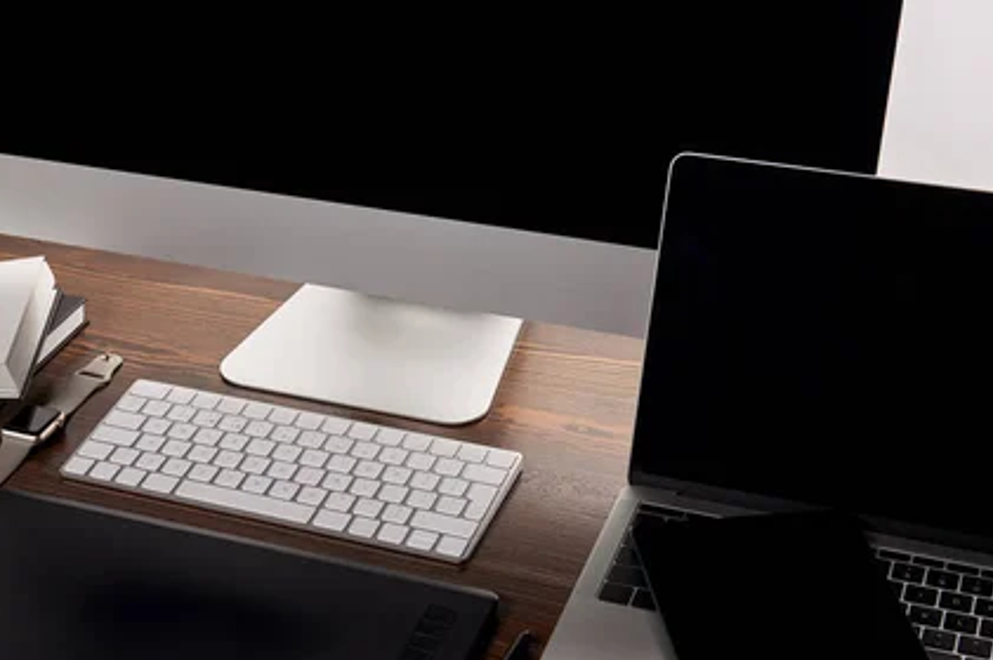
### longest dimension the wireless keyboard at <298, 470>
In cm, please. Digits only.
26

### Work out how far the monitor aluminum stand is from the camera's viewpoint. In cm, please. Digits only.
161

